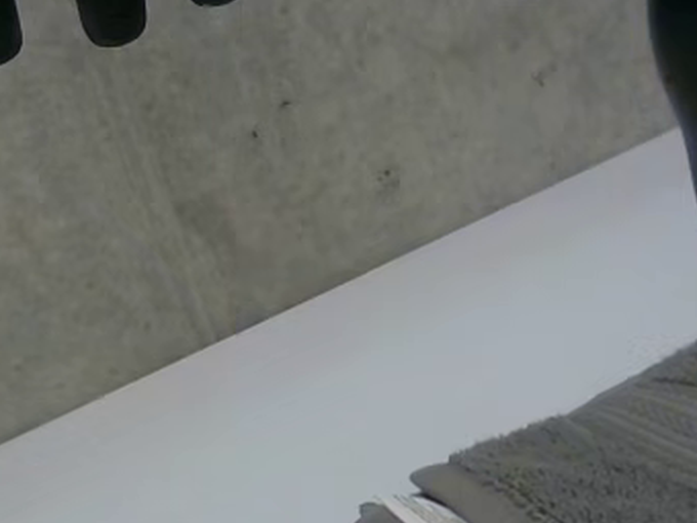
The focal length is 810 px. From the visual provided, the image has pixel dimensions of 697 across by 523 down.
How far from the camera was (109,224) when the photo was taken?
63.2cm

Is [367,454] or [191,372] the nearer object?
[367,454]

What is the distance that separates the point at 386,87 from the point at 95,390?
376mm

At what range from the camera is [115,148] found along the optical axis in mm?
632

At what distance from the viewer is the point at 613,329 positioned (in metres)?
0.519

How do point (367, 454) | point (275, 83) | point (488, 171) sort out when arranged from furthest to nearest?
point (488, 171), point (275, 83), point (367, 454)

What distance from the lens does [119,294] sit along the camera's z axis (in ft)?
2.100

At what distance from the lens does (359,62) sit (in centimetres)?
73.9

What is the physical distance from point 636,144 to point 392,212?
12.33 inches

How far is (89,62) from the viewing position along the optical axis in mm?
619

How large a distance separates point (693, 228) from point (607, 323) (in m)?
0.165

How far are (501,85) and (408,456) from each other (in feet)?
1.619

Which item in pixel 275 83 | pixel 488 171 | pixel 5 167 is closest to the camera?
pixel 5 167

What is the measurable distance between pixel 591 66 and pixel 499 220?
20.8 centimetres

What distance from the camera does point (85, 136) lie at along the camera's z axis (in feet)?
2.032

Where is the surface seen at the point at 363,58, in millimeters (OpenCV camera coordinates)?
(12, -181, 741)

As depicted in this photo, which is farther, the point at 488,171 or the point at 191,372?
the point at 488,171

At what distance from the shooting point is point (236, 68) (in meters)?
0.681

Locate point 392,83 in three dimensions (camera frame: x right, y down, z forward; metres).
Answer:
(0.038, -0.162, 0.758)

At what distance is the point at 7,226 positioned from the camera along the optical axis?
1.944 ft

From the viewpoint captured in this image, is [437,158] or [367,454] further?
[437,158]

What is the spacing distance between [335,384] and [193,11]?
0.335m

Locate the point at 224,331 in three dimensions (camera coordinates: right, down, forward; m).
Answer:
(-0.107, 0.060, 0.686)
